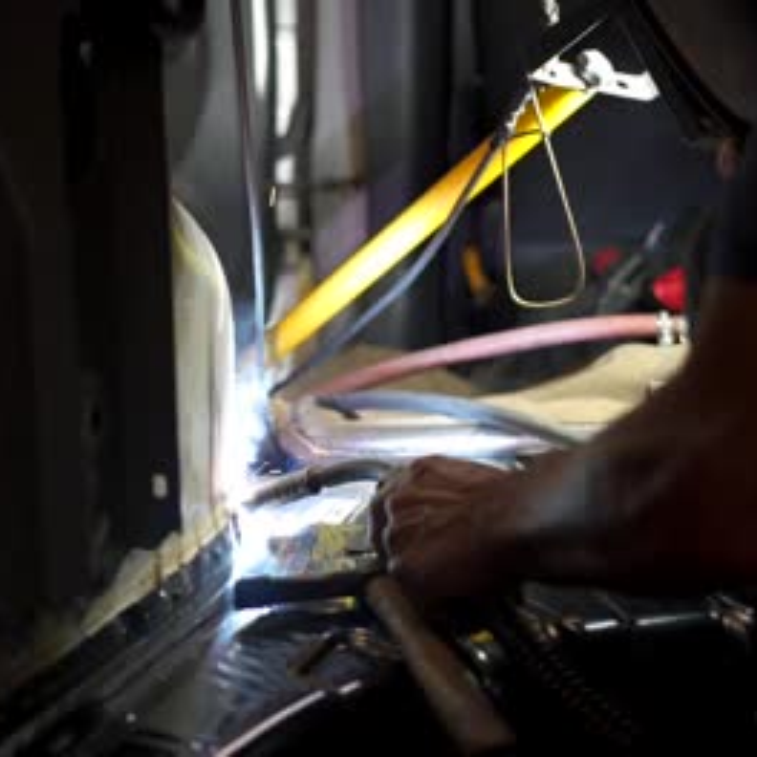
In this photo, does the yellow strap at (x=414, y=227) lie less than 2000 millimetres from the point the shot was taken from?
yes
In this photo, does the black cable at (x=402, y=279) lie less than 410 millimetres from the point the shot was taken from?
no
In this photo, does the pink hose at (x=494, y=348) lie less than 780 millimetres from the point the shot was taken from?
no
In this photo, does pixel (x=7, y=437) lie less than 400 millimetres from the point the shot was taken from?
no
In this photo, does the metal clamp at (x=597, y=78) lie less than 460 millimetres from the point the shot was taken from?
no
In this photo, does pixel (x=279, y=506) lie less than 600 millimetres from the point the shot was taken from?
no
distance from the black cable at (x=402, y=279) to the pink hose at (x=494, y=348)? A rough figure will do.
They're about 104 millimetres apart.
